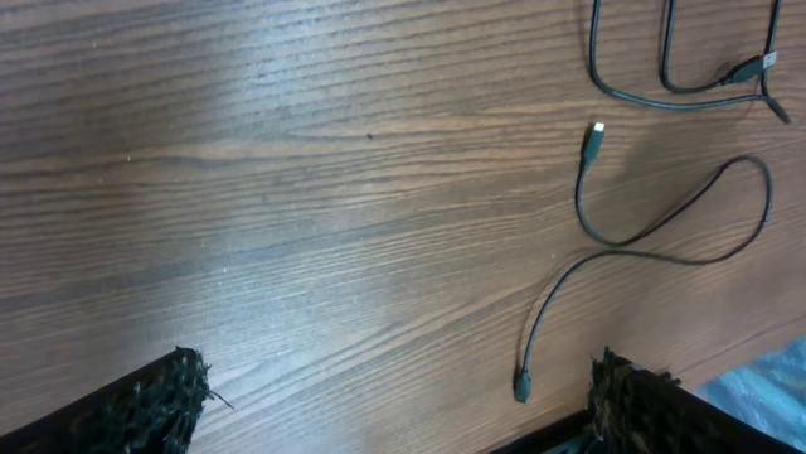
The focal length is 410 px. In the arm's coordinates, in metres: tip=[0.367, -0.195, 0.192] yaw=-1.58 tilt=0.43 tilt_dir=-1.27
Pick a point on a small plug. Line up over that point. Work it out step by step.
Small plug: pixel (524, 382)
Going straight down, the gripper lands at: (281, 187)
Gap right in the picture ≈ 0.229 m
Gap up in the picture ≈ -0.228 m
Picture right, in the arm's axes = (cos(yaw), sin(yaw)) = (cos(-1.58), sin(-1.58)) = (-0.009, -1.000)
Picture up, in the arm's axes = (-sin(yaw), cos(yaw)) = (1.000, -0.009)
Move = gap right × picture right + gap up × picture up = 0.229 × (-0.009, -1.000) + (-0.228) × (1.000, -0.009) = (-0.230, -0.227) m
Goal = tip + move = (0.367, -0.195) + (-0.230, -0.227) = (0.137, -0.422) m
Distance to move = √((-0.230)² + (-0.227)²) = 0.323 m
Lined up to begin with (within 0.02 m)? 0.323 ≥ 0.02, so no
